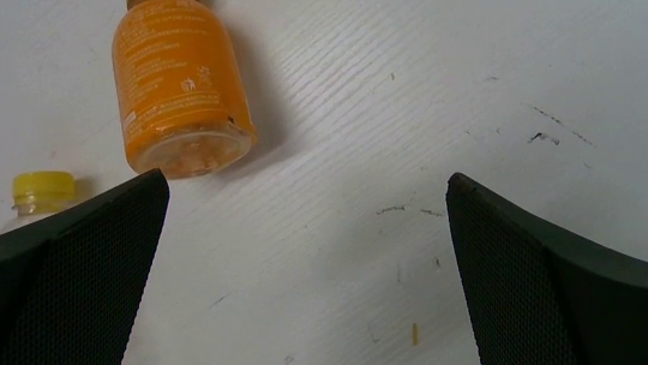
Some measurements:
sideways alignment to the orange-filled bottle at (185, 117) (centimetres; use signs: + is left) = +5.6
gripper approach offset of the orange-filled bottle (centimetres) = 5.5
